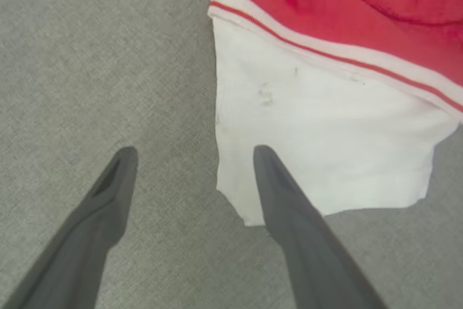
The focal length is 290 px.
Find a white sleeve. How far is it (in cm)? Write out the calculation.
Position in the image: (322, 149)
Opposite edges: (215, 113), (425, 195)
Size in the image = √((425 − 215)² + (195 − 113)²) = 225 px
Physical size ≈ 13.2 cm
Depth = focal length × physical size / size in the image = 290 × 13.2 / 225 = 17.0 cm
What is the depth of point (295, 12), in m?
0.18
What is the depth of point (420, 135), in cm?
16.1
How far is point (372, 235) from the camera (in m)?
0.17
